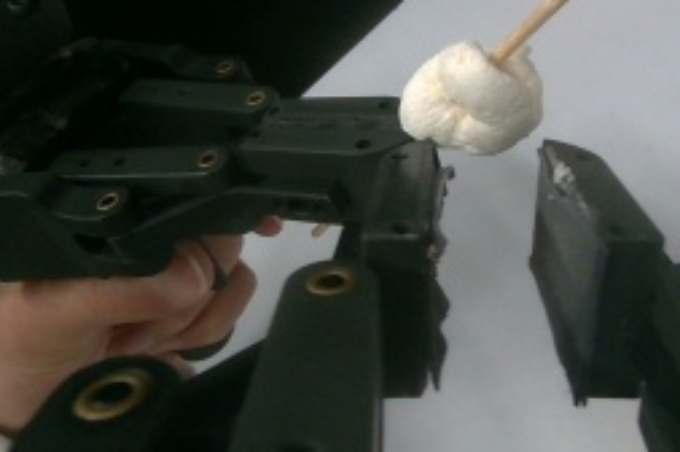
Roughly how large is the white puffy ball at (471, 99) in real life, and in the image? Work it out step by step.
Actual size: about 3.0 cm
Edges: (401, 99), (541, 99)
Apparent size = 541 - 401 = 140 px
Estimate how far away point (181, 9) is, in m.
0.868
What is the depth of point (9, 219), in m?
0.134
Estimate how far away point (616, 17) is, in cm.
30.4
